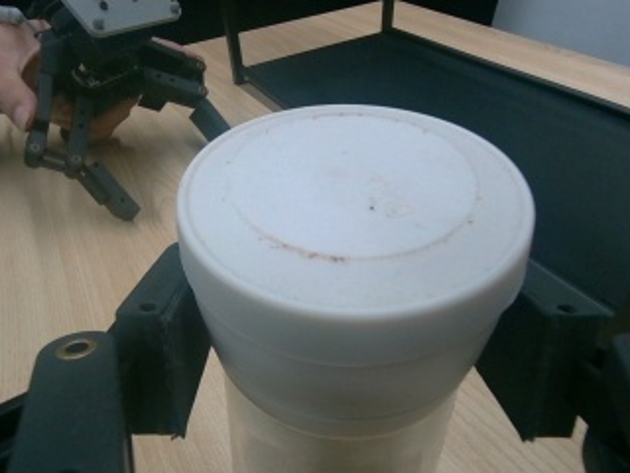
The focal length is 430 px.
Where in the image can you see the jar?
(351, 296)

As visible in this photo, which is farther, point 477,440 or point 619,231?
point 619,231

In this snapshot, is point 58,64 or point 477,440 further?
point 58,64

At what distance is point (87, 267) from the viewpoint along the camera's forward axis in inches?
9.07

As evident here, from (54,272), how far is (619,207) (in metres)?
0.309

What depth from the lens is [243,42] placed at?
1.540 feet

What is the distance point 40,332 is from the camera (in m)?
0.199

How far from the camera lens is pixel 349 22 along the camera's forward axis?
508 mm

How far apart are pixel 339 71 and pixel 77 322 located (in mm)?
298

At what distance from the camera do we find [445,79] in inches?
14.53

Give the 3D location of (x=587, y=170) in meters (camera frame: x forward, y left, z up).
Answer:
(0.264, -0.164, 0.040)

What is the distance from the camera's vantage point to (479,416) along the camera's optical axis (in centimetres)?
17.6

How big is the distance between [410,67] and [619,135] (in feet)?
0.570

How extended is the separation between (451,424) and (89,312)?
0.573 ft

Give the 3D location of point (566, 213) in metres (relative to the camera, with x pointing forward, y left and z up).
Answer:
(0.235, -0.135, 0.012)

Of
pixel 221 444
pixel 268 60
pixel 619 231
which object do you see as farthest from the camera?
pixel 268 60

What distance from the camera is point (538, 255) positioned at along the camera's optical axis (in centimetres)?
21.4

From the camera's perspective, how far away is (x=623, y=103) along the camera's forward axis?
0.339 metres
